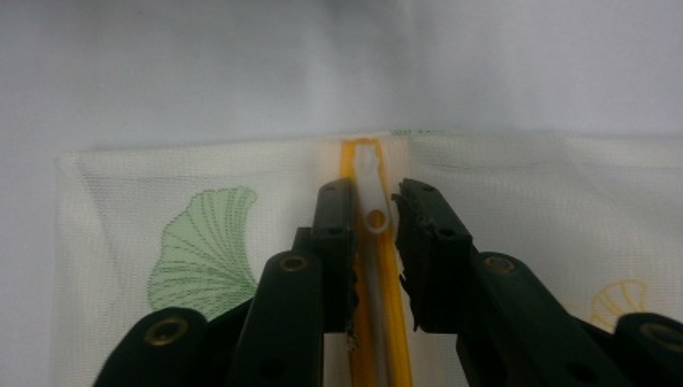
Q1. The surface at (319, 128): less than 200 mm from camera?
A: Yes
B: No
A1. A

Q2. Quick one: depth of the surface at (168, 250)?
A: 35 mm
B: 107 mm
C: 61 mm
A2. B

Q3. The surface at (432, 184) or the surface at (319, 250): which one is nearer the camera?
A: the surface at (319, 250)
B: the surface at (432, 184)
A3. A

